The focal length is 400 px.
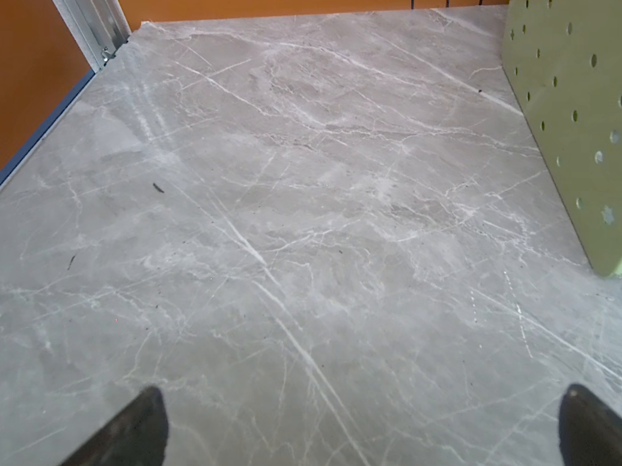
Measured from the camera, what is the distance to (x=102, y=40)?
1.491ft

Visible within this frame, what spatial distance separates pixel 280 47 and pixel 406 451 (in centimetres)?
31.9

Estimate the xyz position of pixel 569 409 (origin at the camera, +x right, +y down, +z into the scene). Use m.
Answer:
(0.059, 0.037, 0.090)

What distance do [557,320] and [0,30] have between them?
1.521 ft

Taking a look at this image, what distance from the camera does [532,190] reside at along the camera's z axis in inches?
8.70

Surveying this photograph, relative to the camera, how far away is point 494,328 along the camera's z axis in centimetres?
18.1

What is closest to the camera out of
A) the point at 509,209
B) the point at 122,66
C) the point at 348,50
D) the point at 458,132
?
the point at 509,209

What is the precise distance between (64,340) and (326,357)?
0.128m

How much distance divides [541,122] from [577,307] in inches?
4.38

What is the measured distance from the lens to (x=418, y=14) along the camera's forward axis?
0.369 m

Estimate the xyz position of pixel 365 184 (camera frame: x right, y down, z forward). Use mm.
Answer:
(34, -29, 246)

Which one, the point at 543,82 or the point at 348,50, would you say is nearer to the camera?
the point at 543,82

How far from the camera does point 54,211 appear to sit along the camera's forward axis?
0.277m

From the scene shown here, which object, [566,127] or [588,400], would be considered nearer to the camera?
[588,400]

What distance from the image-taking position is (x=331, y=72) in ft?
1.073

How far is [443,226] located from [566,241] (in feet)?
0.211

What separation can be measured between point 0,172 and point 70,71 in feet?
0.426

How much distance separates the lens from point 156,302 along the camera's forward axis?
223mm

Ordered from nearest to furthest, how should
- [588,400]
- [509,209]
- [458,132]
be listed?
1. [588,400]
2. [509,209]
3. [458,132]

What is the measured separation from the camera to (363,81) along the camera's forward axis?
312 mm

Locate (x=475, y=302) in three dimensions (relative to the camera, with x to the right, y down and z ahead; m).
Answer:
(0.080, 0.031, 0.190)

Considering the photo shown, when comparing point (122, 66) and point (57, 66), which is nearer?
point (122, 66)

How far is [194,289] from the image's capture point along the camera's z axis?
0.735 feet
